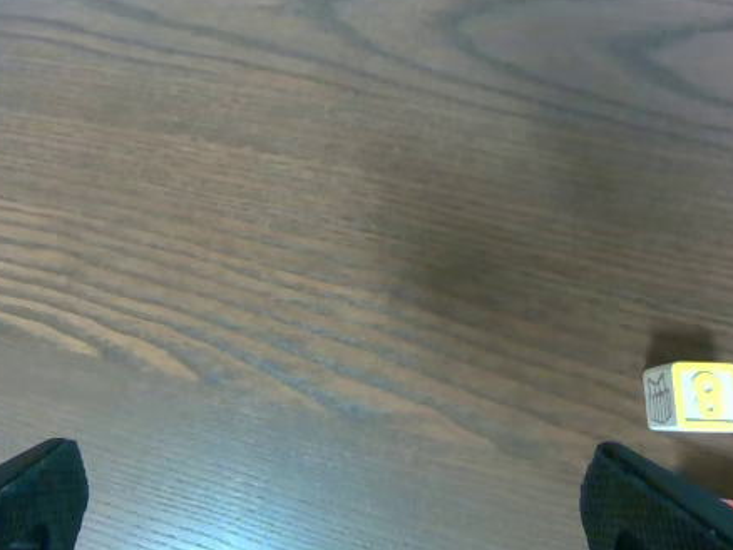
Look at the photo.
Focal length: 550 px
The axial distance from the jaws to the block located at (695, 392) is 124 millimeters.
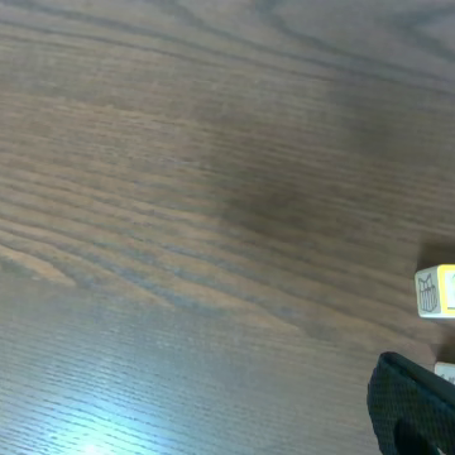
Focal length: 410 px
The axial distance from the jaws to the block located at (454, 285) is 129 millimeters.
